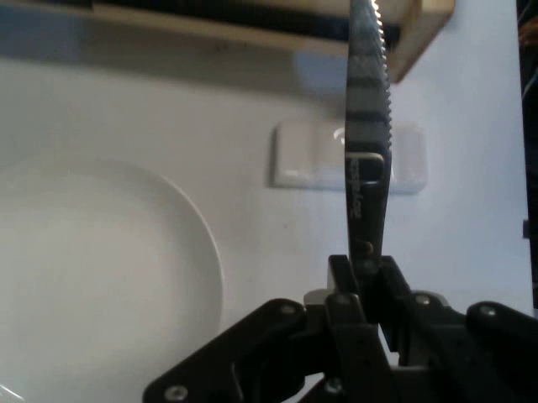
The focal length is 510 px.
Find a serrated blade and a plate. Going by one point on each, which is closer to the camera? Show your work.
Serrated blade: pixel (366, 96), depth: about 16.7 cm
Plate: pixel (111, 283), depth: about 32.8 cm
Compare the depths: 16.7 < 32.8
Answer: serrated blade
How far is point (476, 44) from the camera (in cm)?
36.6
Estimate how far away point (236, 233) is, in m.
0.340
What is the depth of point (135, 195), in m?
0.330
